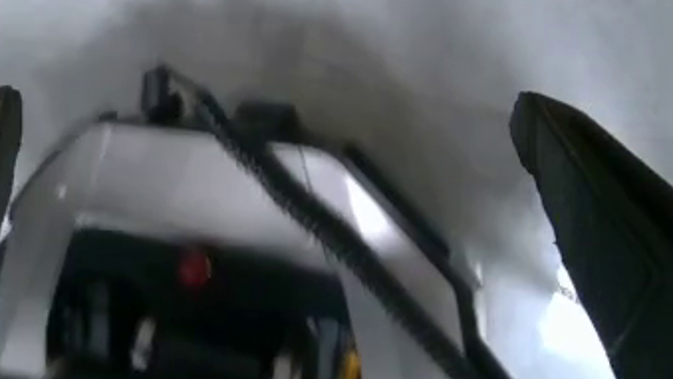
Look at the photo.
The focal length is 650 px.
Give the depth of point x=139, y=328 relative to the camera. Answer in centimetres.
Estimated at 63.5 cm.
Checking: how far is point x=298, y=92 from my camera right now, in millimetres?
Approximately 734 mm.
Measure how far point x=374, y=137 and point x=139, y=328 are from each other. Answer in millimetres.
318 mm
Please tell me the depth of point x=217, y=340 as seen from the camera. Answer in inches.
Somewhere near 24.2 in.
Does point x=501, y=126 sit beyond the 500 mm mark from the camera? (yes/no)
Yes
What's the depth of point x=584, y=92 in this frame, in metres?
Maybe 0.666 m.
